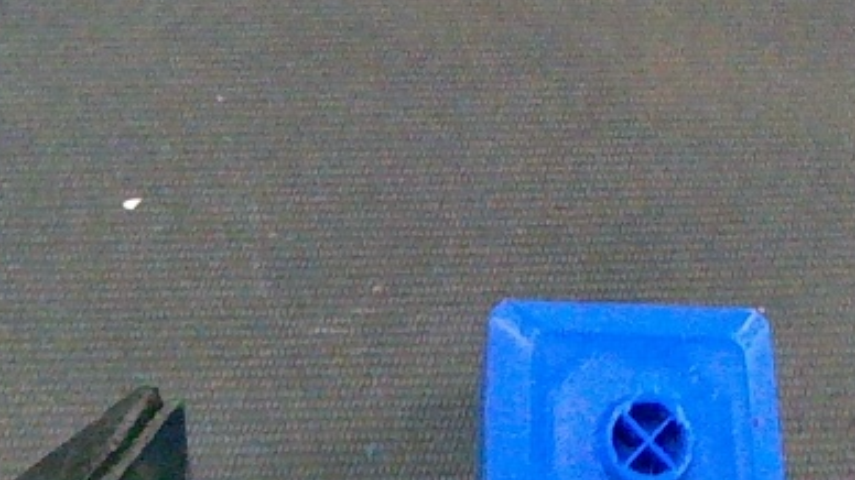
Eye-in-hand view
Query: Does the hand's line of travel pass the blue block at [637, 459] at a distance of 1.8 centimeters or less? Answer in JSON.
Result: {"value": false}
